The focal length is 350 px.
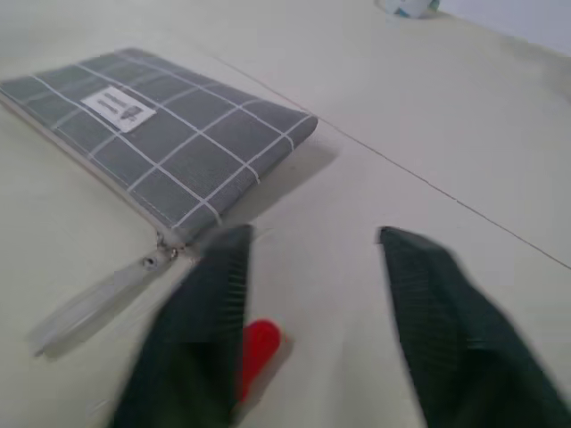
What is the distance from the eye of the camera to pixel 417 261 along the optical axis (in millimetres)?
75

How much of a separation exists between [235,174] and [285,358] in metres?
0.109

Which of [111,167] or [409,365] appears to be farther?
[111,167]

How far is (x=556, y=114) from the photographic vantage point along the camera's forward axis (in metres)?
0.374

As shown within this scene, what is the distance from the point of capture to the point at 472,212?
24.8cm

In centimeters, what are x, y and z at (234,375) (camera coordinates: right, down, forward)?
(-1.0, 3.4, 7.3)

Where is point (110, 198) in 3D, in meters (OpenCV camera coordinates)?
(-0.109, -0.010, 0.222)

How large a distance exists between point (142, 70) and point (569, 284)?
0.340 meters

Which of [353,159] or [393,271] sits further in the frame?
[353,159]

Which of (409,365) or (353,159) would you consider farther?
(353,159)

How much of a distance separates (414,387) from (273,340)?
90mm

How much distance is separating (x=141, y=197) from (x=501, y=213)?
0.244 metres

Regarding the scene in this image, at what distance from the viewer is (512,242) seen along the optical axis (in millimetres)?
232

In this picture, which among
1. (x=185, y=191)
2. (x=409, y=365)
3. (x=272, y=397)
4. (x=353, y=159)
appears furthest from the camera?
(x=353, y=159)

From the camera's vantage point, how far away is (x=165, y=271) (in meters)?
0.189

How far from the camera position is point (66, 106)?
0.244 metres

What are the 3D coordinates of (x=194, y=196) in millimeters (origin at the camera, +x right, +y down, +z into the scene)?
(-50, -10, 203)

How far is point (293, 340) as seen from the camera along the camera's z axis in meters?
0.169

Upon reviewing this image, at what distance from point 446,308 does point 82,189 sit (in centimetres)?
22.8

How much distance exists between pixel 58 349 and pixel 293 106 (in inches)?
10.18

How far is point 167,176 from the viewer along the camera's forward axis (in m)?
0.208

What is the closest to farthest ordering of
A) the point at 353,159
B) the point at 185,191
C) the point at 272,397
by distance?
the point at 272,397
the point at 185,191
the point at 353,159

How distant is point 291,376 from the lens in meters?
0.158
